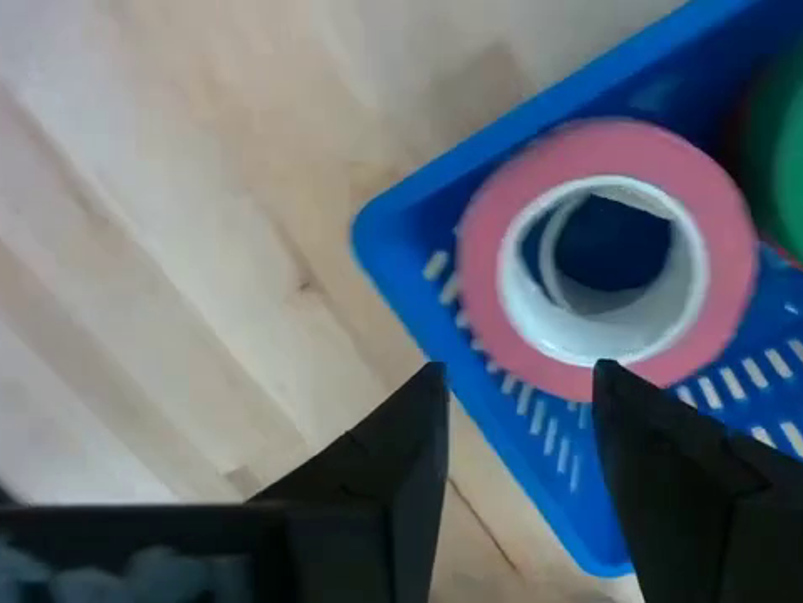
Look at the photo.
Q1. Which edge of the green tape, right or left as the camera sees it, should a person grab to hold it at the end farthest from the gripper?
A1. right

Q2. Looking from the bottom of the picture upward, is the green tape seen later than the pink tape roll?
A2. yes

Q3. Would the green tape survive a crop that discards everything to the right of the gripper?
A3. no

